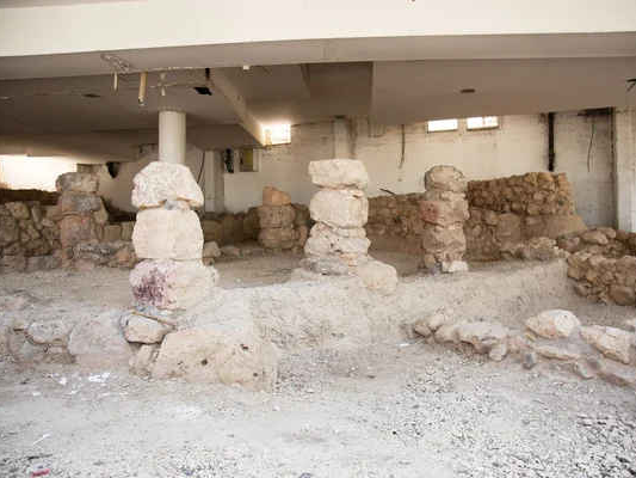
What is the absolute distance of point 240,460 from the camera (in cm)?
304

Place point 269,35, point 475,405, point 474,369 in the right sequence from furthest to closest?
point 269,35
point 474,369
point 475,405

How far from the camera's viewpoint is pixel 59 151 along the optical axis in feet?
45.7

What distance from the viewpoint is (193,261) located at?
5084mm

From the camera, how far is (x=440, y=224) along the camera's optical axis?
25.4 ft

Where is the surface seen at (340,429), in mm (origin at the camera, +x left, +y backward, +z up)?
(-165, -3576, -1382)

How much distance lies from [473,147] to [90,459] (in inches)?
457

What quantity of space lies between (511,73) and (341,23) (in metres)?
3.40

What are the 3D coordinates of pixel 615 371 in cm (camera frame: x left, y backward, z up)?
(-248, -408, -110)

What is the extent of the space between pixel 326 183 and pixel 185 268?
222 centimetres

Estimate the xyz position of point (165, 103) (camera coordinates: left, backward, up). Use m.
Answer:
(2.66, -8.64, 2.36)

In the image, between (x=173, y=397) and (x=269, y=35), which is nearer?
(x=173, y=397)

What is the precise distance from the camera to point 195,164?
14432 mm

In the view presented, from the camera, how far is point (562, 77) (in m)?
7.77

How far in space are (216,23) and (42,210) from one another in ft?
18.3

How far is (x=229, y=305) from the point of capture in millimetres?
4938

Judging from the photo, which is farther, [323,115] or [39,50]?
[323,115]

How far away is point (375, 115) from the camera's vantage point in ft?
34.6

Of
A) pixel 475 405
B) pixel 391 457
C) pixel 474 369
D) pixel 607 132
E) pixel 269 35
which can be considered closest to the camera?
pixel 391 457

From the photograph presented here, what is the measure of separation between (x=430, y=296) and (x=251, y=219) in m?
7.28

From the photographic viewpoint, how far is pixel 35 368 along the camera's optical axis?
4665 mm

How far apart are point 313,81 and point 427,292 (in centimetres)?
509

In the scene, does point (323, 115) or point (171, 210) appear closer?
point (171, 210)
